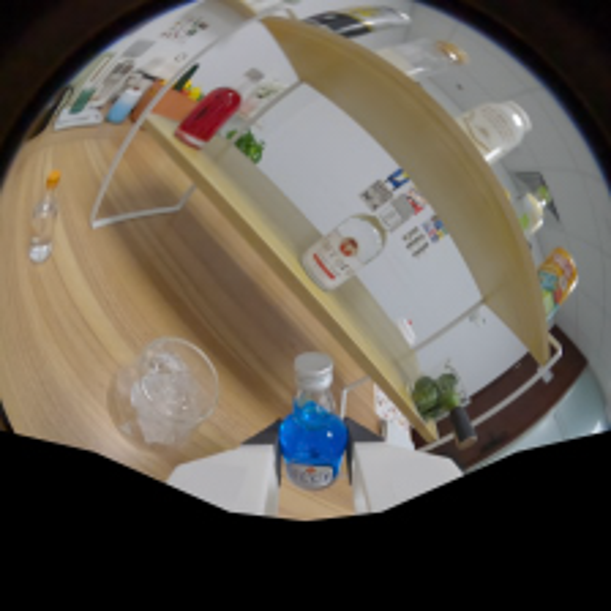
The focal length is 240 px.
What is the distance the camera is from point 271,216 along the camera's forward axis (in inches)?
8.15

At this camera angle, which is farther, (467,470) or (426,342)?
(467,470)

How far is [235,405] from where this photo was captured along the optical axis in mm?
247

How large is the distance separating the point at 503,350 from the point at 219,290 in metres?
2.994

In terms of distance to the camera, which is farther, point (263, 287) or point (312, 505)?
point (263, 287)

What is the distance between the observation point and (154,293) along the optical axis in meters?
0.242

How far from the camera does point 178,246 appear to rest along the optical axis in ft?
1.053

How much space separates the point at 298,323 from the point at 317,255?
312 millimetres

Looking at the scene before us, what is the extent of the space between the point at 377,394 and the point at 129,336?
56.7 centimetres

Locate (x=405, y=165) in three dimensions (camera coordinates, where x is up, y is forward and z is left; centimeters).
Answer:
(18.8, 25.4, -13.1)

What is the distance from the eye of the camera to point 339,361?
52.2cm

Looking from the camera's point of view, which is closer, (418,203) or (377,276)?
(418,203)

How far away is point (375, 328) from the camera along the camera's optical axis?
25.5 cm

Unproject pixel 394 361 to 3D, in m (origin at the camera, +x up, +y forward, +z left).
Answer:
(-0.059, 0.241, -0.096)

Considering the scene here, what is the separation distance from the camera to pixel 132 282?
0.724 feet

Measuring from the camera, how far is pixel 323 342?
1.679 ft

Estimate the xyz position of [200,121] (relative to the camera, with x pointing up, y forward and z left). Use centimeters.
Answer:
(16.5, 14.4, 9.3)

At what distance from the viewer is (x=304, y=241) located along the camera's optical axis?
0.239 metres

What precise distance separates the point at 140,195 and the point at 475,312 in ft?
8.432

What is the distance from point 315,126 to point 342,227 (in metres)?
2.017

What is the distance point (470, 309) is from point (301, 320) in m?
0.331

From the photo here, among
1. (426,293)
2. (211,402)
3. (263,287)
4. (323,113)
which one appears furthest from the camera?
(426,293)

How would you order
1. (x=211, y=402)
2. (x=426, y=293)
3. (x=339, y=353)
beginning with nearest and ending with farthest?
(x=211, y=402) < (x=339, y=353) < (x=426, y=293)
